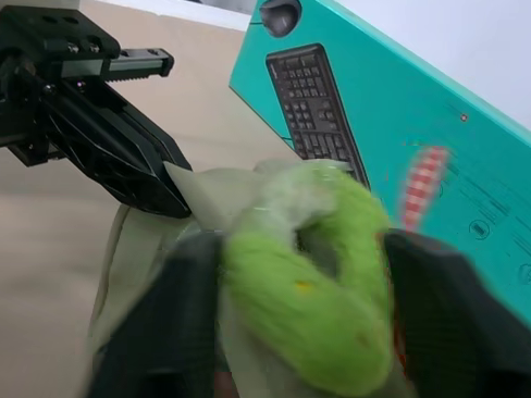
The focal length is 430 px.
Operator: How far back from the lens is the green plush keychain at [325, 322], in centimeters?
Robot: I'd say 8.1cm.
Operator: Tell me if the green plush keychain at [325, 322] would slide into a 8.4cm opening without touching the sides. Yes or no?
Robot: Yes
